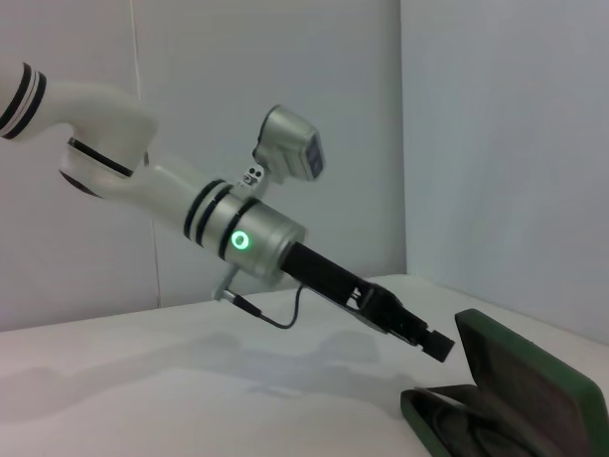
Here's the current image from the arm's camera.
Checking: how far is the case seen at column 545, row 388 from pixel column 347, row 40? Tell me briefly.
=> Best guess: 24.6 in.
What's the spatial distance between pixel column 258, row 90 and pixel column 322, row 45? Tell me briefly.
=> About 4.6 in.
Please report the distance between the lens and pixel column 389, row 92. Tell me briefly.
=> Around 35.6 in.
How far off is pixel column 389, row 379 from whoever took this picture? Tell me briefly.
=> 21.7 in or so.
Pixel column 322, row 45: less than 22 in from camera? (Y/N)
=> N
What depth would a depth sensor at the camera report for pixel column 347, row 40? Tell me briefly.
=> Depth: 33.6 in.
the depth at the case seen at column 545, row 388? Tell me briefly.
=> 13.7 in.
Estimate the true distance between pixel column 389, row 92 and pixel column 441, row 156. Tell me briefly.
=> Looks like 5.7 in.
